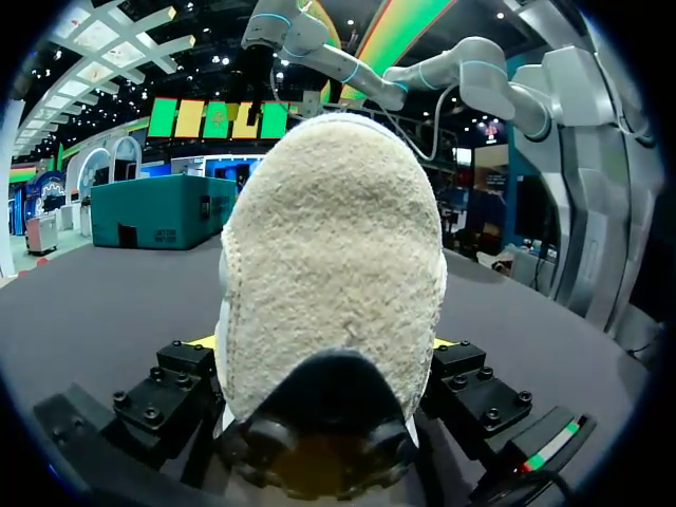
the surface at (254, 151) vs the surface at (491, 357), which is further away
the surface at (254, 151)
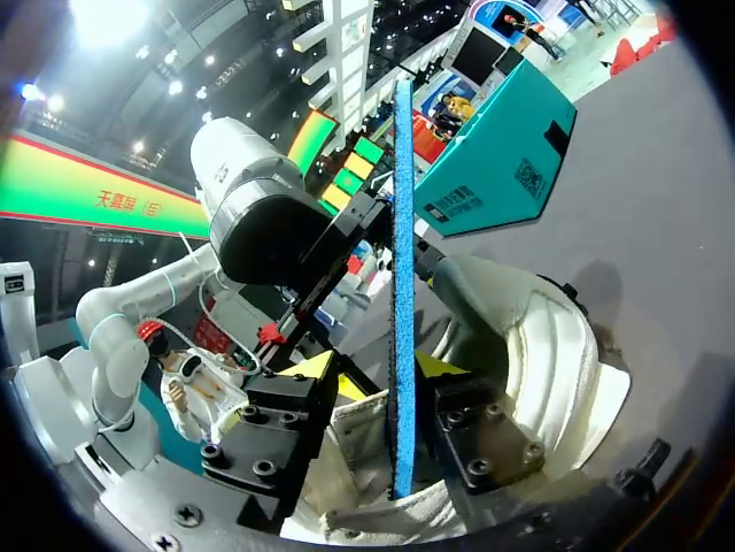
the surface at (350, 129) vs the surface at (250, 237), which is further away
the surface at (350, 129)
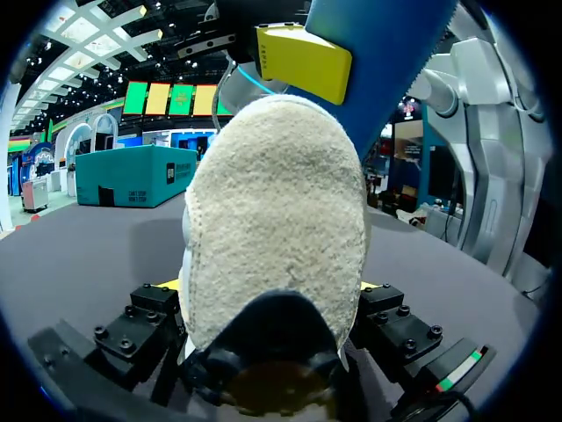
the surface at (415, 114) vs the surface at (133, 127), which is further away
the surface at (133, 127)
